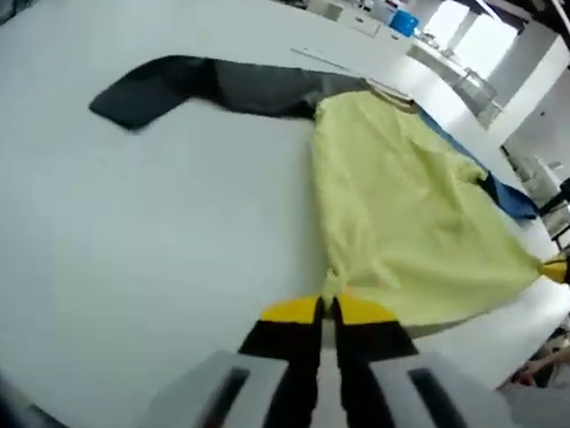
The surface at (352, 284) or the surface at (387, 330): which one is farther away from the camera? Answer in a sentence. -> The surface at (352, 284), it's more distant.
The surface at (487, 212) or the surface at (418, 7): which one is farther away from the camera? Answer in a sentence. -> The surface at (418, 7), it's more distant.
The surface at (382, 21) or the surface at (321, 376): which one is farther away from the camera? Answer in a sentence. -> The surface at (382, 21), it's more distant.
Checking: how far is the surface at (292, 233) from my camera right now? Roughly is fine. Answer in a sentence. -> It's roughly 19 cm from the lens.
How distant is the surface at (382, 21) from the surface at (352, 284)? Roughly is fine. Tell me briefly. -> About 300 cm.
